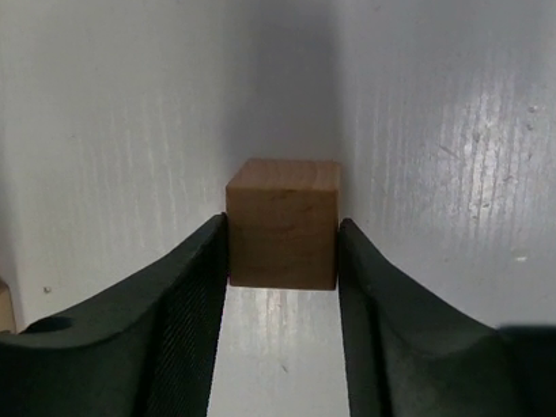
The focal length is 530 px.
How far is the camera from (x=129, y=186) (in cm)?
17.4

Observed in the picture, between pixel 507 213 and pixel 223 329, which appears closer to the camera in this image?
pixel 507 213

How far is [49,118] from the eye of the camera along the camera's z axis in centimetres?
17.1

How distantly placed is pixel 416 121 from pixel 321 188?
0.040m

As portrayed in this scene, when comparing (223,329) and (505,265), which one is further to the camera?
(223,329)

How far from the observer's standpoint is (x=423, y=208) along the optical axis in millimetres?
164

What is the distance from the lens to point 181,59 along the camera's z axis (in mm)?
159

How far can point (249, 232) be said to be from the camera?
0.468ft

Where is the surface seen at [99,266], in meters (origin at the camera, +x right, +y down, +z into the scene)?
(-0.060, 0.020, 0.186)

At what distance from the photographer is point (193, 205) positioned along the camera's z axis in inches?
6.84

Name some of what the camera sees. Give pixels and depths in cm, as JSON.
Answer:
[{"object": "wood block", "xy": [284, 201], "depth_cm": 13.9}]

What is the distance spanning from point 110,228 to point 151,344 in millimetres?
109

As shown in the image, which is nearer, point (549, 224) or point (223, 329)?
point (549, 224)

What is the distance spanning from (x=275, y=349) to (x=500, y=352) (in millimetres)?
159

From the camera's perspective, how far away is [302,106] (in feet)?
0.520

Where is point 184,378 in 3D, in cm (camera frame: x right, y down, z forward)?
(-1.7, 3.0, 9.9)

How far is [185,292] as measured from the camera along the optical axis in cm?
9.9

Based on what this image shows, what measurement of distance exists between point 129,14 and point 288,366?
0.414 feet
